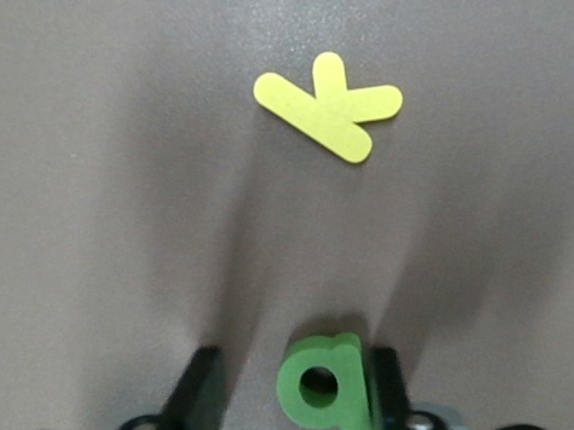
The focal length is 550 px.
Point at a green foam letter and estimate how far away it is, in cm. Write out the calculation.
Pixel: (322, 393)
Opposite edges: (281, 403), (364, 391)
Span in the image = sqrt((364 - 281)**2 + (403 - 391)**2) = 84 px
Real span ~ 2.3 cm
Depth = focal length * real span / span in the image = 550 * 2.3 / 84 = 15.1 cm
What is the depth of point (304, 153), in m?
0.147
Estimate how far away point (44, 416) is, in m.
0.157
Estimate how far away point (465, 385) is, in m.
0.154
